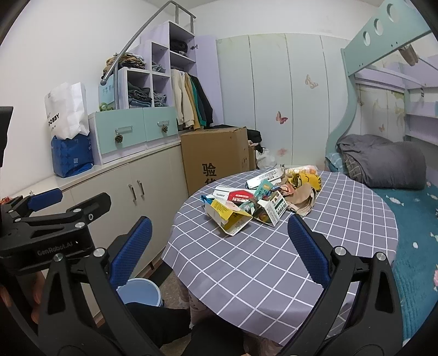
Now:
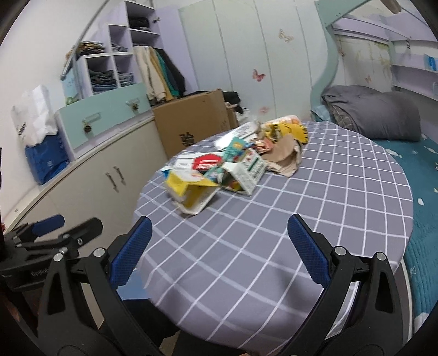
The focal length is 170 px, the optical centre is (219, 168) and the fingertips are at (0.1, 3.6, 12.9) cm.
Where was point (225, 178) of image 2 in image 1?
[255, 212]
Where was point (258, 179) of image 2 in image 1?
[281, 215]
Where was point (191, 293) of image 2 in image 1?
[231, 291]
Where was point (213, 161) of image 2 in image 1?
[246, 196]
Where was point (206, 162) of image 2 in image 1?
[240, 197]
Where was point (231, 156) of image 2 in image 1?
[261, 195]
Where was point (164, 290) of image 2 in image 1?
[208, 288]
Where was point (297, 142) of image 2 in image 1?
[313, 190]
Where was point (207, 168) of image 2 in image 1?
[241, 201]
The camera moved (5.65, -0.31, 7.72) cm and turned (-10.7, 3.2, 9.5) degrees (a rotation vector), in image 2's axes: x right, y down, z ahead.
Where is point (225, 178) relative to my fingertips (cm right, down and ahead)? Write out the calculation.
Match in image 1: (255, 212)
Lens distortion: too large to triangulate
Depth: about 27.2 cm
Right of the camera = (x - centre x) * depth / focal length = (225 - 219) * 27.2 / 170 = 1.0 cm
Down from the camera = (y - centre y) * depth / focal length = (178 - 168) * 27.2 / 170 = 1.6 cm
Offset = (right, down, depth) - fingertips = (1.0, 1.6, 27.2) - (0.1, 3.6, 12.9) = (0.9, -2.0, 14.3) cm
Between the fingers? no
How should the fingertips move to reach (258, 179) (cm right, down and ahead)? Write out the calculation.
Match in image 1: (281, 215)
Lens distortion: too large to triangulate
Depth: about 27.4 cm
Right of the camera = (x - centre x) * depth / focal length = (258 - 219) * 27.4 / 170 = 6.3 cm
Down from the camera = (y - centre y) * depth / focal length = (179 - 168) * 27.4 / 170 = 1.8 cm
Offset = (right, down, depth) - fingertips = (6.3, 1.8, 27.4) - (0.1, 3.6, 12.9) = (6.2, -1.8, 14.5) cm
Between the fingers? no
